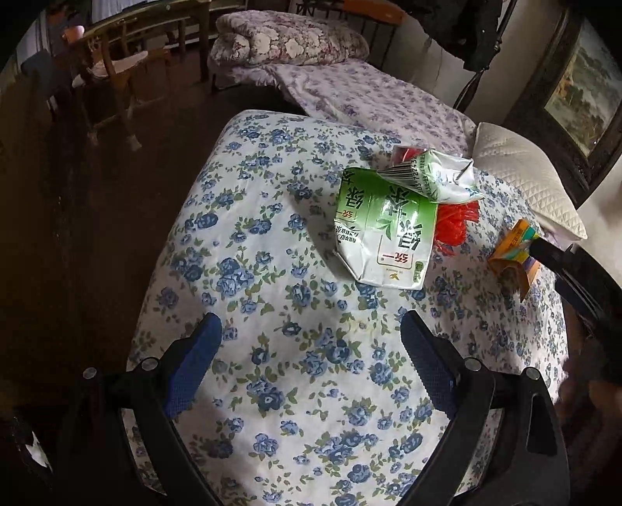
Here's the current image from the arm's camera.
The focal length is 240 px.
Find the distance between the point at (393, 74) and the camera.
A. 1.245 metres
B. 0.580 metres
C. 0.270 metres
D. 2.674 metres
A
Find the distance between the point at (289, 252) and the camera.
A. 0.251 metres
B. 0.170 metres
B
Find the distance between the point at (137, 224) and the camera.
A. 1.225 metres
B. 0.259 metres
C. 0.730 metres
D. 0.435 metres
C
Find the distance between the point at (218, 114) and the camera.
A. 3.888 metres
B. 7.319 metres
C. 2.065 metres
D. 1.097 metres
D
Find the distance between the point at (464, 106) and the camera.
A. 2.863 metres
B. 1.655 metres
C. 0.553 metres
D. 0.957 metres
D
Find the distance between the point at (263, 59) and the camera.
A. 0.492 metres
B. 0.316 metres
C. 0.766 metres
C
